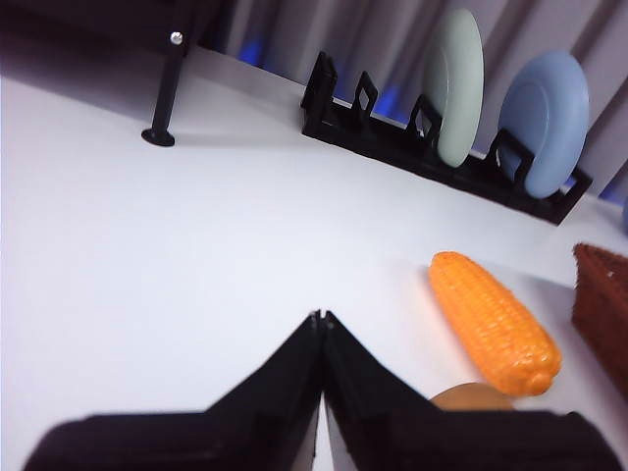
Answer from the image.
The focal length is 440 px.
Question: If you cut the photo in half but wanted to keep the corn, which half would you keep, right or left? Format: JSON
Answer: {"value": "right"}

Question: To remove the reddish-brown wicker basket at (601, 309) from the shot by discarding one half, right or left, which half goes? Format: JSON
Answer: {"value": "right"}

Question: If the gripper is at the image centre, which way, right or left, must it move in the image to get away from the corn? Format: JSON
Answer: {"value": "left"}

